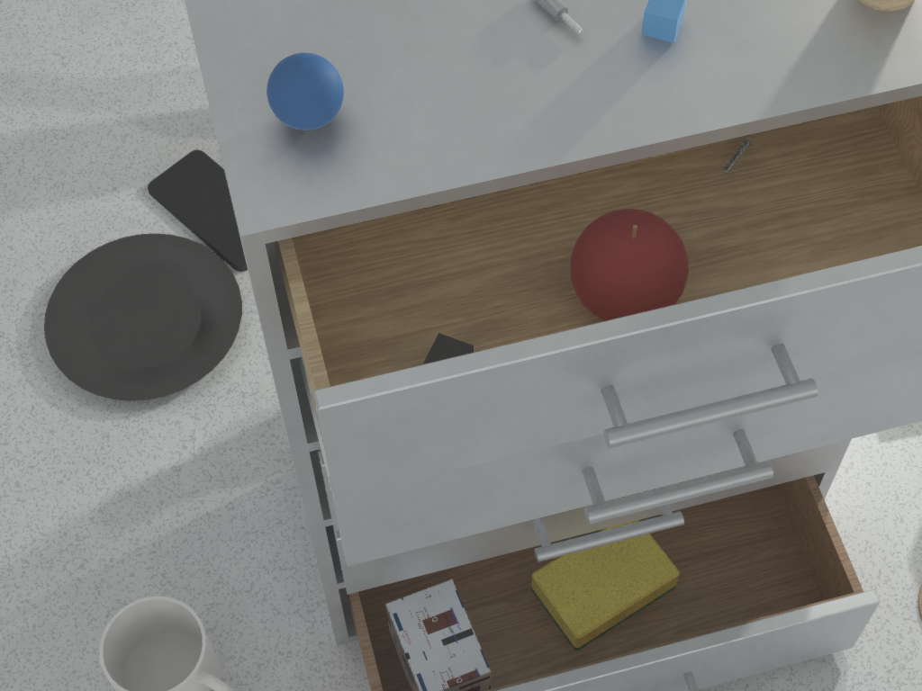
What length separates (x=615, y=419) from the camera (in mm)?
851

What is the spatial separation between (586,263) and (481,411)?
122 millimetres

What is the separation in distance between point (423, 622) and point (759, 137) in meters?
0.520

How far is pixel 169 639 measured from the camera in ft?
4.559

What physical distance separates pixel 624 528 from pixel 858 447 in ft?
1.195

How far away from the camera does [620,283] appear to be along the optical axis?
2.952 feet

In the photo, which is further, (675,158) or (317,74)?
(675,158)

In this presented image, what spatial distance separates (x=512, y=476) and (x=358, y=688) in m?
0.484

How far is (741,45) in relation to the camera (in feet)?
2.960

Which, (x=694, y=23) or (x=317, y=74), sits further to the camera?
(x=694, y=23)

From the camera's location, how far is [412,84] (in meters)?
0.890

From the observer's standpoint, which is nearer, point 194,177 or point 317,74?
point 317,74

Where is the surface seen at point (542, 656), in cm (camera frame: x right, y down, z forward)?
(7.2, 27.5, 136.6)

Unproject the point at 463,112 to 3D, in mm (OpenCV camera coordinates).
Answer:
(1, -132, 879)

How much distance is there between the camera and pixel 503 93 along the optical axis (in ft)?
2.906

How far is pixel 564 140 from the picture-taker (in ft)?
2.846

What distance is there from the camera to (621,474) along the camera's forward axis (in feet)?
3.277
